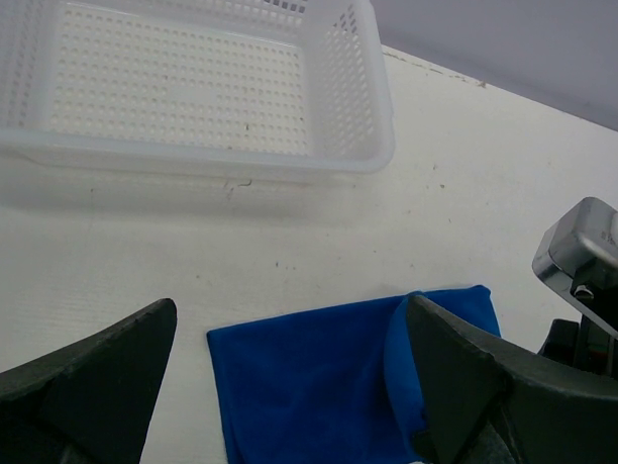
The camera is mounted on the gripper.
Estimate the distance from the camera to the towel seen at x=307, y=380. In centimeters, please. Answer in a sentence.
From the viewpoint of this photo, the towel seen at x=307, y=380 is 35.8 cm away.

What is the Euclidean distance between the towel seen at x=307, y=380 and point x=247, y=432 in centimeters? Answer in a sentence.
From the towel seen at x=307, y=380 to point x=247, y=432 it is 6.7 cm.

Checking: how far is point x=66, y=83 from my camera right now in centimeters? Tell me briefly.
Measured from the camera, point x=66, y=83 is 38.2 cm away.

Could you work out the distance between point x=496, y=288 and point x=105, y=83 in centimeters? Answer in a sentence.
Measured in 3D, the distance from point x=496, y=288 to point x=105, y=83 is 49.3 cm.

How far does the camera sit from point x=105, y=83 in centimeters? Tell me briefly.
The depth of point x=105, y=83 is 39.6 cm.

